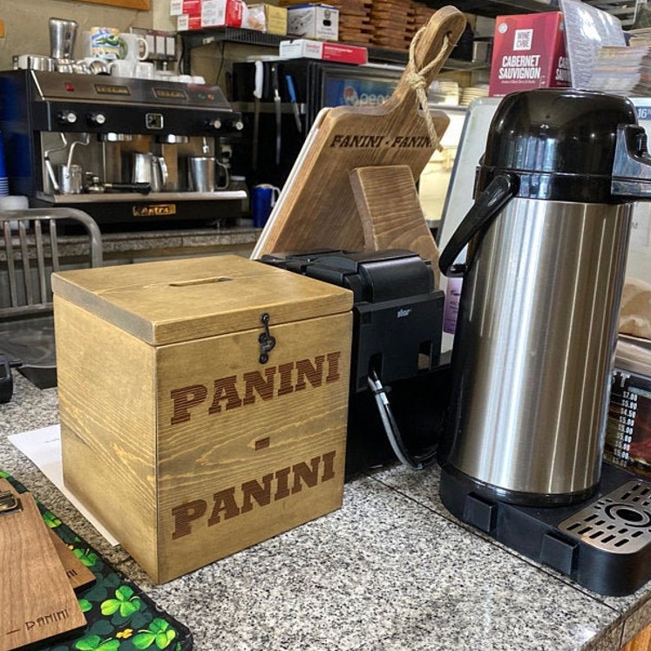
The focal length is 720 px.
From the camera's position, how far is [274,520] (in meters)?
0.76

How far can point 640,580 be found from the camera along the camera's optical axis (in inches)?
28.2

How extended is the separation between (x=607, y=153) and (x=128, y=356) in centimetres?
50

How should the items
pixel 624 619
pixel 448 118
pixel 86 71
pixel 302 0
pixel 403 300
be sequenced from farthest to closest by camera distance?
pixel 302 0 > pixel 86 71 > pixel 448 118 > pixel 403 300 > pixel 624 619

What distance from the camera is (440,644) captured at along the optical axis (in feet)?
2.03

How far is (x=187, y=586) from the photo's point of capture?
0.68 m

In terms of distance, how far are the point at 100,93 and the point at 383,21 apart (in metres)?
1.66

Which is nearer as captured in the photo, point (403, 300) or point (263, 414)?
point (263, 414)

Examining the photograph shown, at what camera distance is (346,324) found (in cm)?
77

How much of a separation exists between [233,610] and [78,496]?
0.26 meters

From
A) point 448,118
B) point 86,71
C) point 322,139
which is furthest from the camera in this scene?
point 86,71

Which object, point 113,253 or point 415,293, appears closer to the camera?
point 415,293

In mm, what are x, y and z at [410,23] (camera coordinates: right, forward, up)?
(430, 3671, 1540)

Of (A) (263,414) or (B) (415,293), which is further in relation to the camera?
(B) (415,293)

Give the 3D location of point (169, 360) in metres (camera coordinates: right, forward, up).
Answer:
(-0.13, 0.62, -0.03)

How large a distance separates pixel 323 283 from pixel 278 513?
250 millimetres

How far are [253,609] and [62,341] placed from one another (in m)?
0.35

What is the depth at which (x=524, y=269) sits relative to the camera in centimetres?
73

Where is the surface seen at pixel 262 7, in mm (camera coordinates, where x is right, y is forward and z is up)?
(-268, 3075, 1358)

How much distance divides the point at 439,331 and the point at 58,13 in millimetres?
2731

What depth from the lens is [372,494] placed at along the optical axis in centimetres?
87

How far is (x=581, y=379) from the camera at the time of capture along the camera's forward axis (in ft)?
2.45

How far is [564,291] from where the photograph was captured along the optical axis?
0.72 meters
